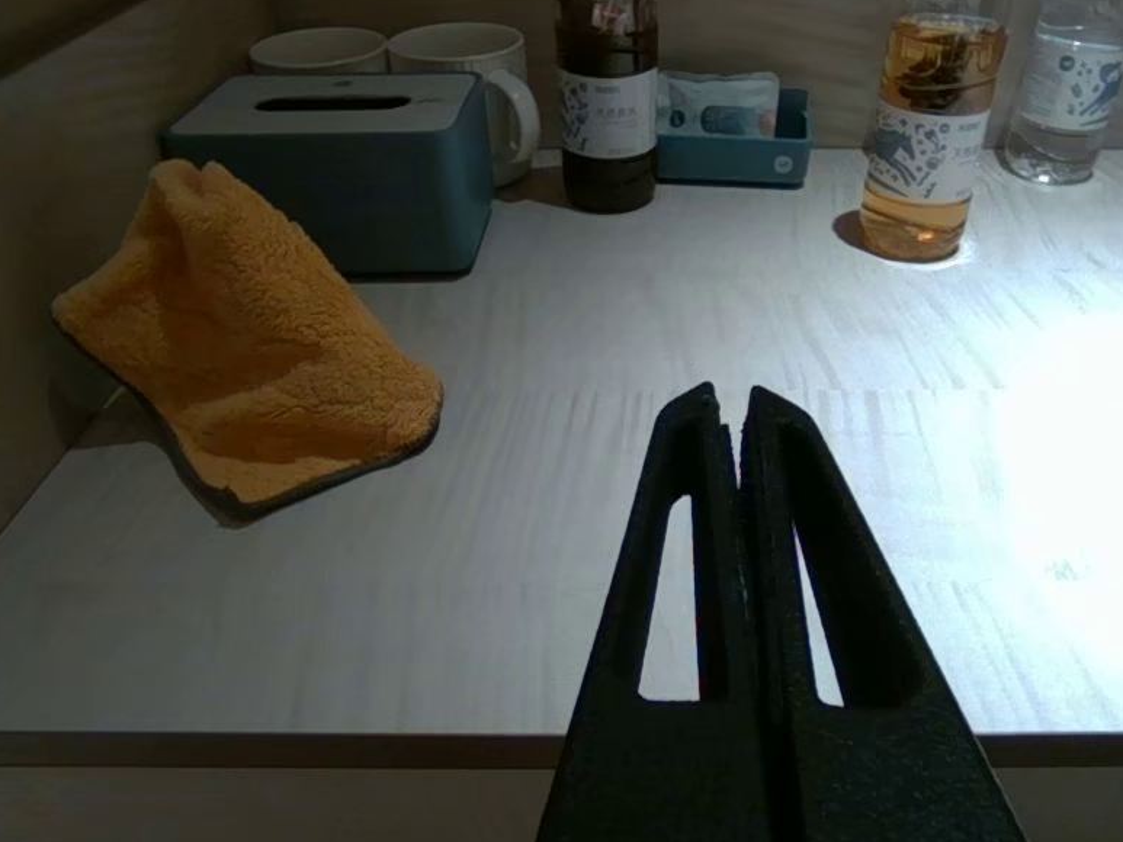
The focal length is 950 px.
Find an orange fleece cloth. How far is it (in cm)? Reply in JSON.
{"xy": [220, 317], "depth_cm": 39.8}
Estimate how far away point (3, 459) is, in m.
0.390
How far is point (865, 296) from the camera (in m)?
0.541
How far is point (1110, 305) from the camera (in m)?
0.533
